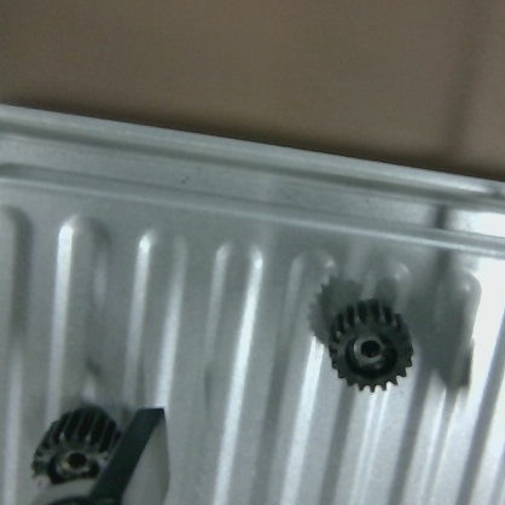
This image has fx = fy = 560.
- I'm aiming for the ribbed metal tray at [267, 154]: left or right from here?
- I'd say left.
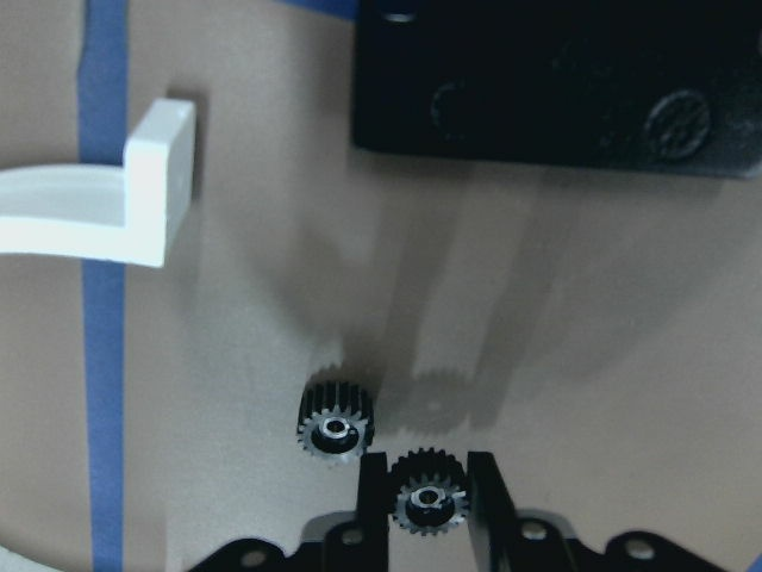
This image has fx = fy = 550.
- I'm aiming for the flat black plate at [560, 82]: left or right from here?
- I'd say right.
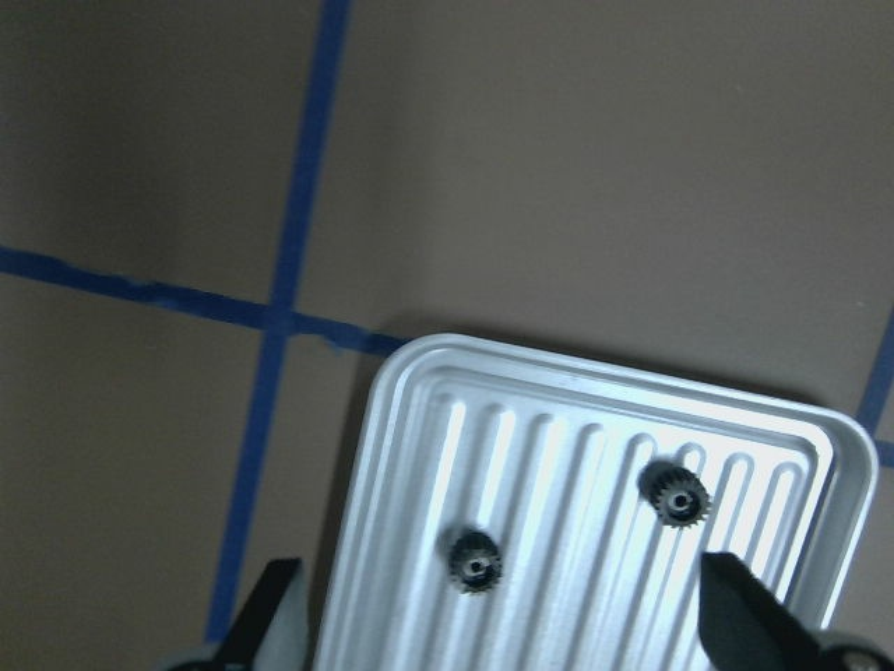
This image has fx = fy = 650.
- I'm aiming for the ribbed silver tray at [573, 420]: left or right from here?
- I'd say right.
